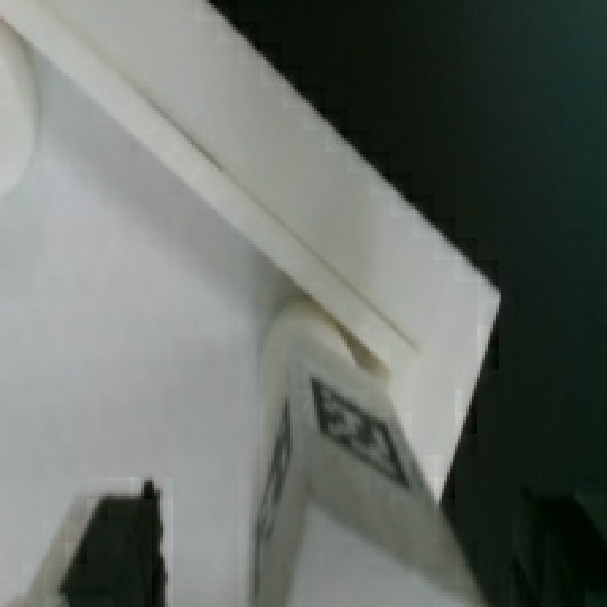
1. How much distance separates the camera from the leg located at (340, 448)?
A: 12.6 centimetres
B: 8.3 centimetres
B: 8.3 centimetres
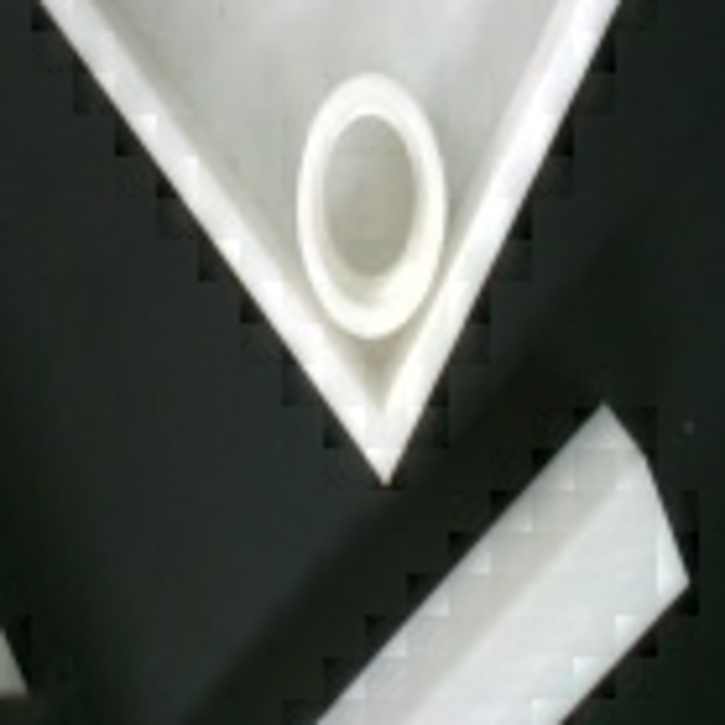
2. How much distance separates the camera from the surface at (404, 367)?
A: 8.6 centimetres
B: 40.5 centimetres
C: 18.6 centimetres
C: 18.6 centimetres
